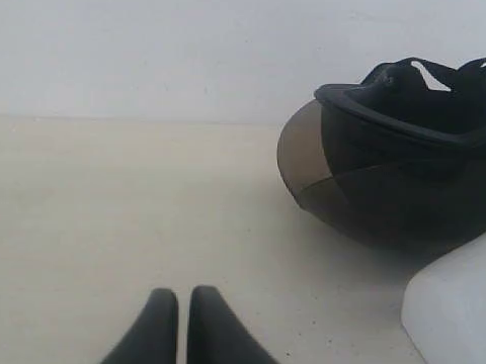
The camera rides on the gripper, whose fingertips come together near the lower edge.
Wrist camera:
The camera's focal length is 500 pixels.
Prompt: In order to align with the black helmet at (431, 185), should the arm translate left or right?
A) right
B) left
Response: A

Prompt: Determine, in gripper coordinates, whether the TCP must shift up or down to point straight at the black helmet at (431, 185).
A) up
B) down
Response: B

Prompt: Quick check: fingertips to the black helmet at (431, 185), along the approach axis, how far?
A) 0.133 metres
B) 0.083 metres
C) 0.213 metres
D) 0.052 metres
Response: C

